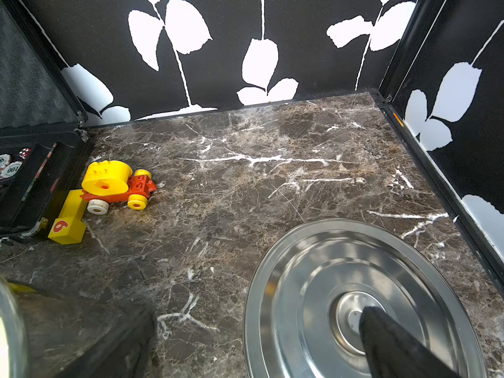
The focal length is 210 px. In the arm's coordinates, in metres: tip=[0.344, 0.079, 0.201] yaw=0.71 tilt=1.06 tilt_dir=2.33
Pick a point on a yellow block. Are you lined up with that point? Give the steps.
Yellow block: at (105, 179)
Where the gripper would land if lowered vertically: (270, 336)
Gap right in the picture ≈ -0.233 m
Gap up in the picture ≈ 0.177 m
Picture right, in the arm's axes = (cos(yaw), sin(yaw)) = (cos(0.71), sin(0.71)) = (0.758, 0.652)
Picture up, in the arm's axes = (-sin(yaw), cos(yaw)) = (-0.652, 0.758)
Move = gap right × picture right + gap up × picture up = -0.233 × (0.758, 0.652) + 0.177 × (-0.652, 0.758) = (-0.292, -0.018) m
Goal = tip + move = (0.344, 0.079) + (-0.292, -0.018) = (0.052, 0.061) m
Distance to move = √((-0.292)² + (-0.018)²) = 0.293 m
Lined up (within 0.02 m)? 0.293 ≥ 0.02, so no
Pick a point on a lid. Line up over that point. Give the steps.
Lid: at (338, 266)
Where the gripper would land if lowered vertically: (270, 336)
Gap right in the picture ≈ 0.091 m
Gap up in the picture ≈ 0.071 m
Picture right, in the arm's axes = (cos(yaw), sin(yaw)) = (cos(0.71), sin(0.71)) = (0.758, 0.652)
Picture up, in the arm's axes = (-sin(yaw), cos(yaw)) = (-0.652, 0.758)
Move = gap right × picture right + gap up × picture up = 0.091 × (0.758, 0.652) + 0.071 × (-0.652, 0.758) = (0.023, 0.113) m
Goal = tip + move = (0.344, 0.079) + (0.023, 0.113) = (0.367, 0.192) m
Distance to move = √(0.023² + 0.113²) = 0.115 m
Lined up before moving (within 0.02 m)? 0.115 ≥ 0.02, so no
